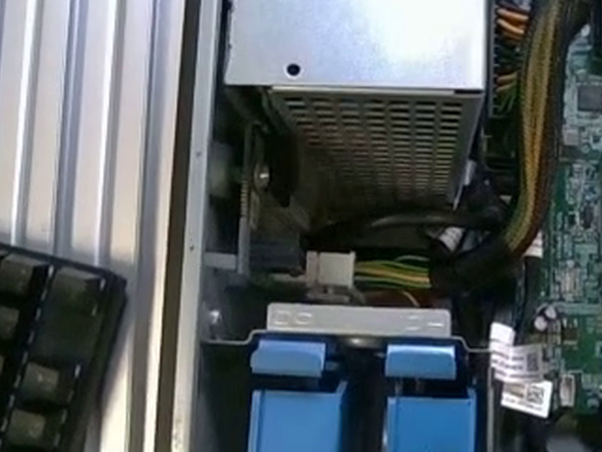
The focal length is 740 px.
larger camera distance the surface at (418,61) or the surface at (125,2): the surface at (125,2)
distance the disk seen at (298,447) to the white connector seen at (332,268): 71 mm
the surface at (399,258) / the surface at (87,449) distance: 183 mm
distance from camera to the surface at (87,449): 342 mm
farther-by the white connector seen at (332,268) vs the disk seen at (298,447): 58 mm
measured depth of the surface at (239,398): 184 mm
the surface at (294,449) z-depth: 173 mm
